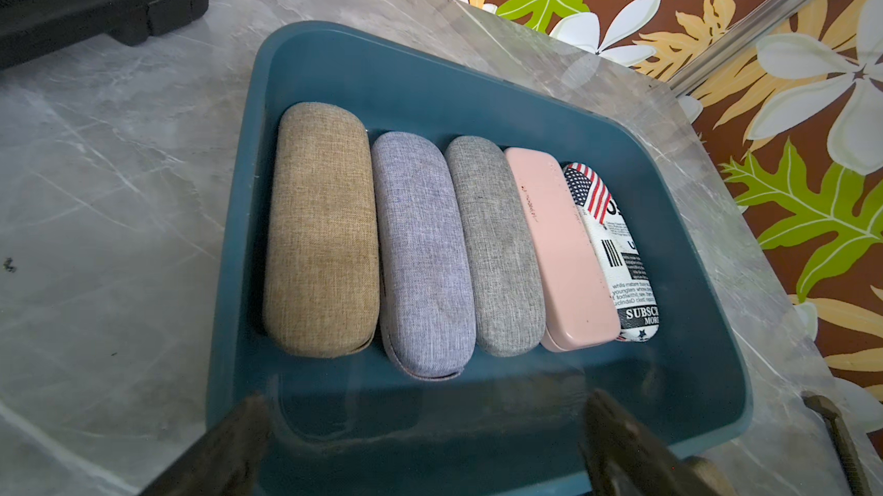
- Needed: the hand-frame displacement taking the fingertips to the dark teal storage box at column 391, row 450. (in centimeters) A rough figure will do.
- Shift 2 centimeters to the left, 11 centimeters down and 5 centimeters forward.
